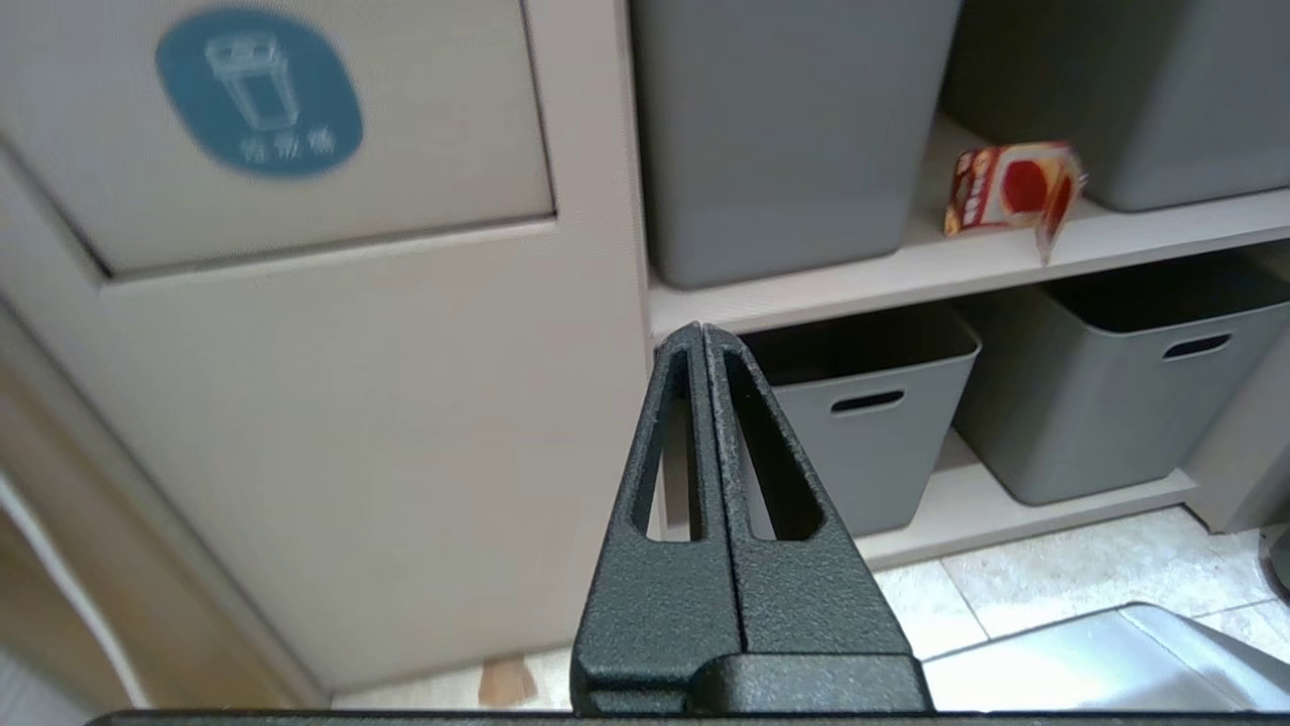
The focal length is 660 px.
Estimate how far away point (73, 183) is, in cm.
38.8
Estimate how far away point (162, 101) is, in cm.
37.0
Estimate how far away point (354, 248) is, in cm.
44.6
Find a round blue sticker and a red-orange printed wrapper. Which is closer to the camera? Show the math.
Round blue sticker: at (257, 84), depth ~ 37.5 cm
Red-orange printed wrapper: at (1019, 183), depth ~ 62.0 cm
Depths: 37.5 < 62.0
Closer: round blue sticker
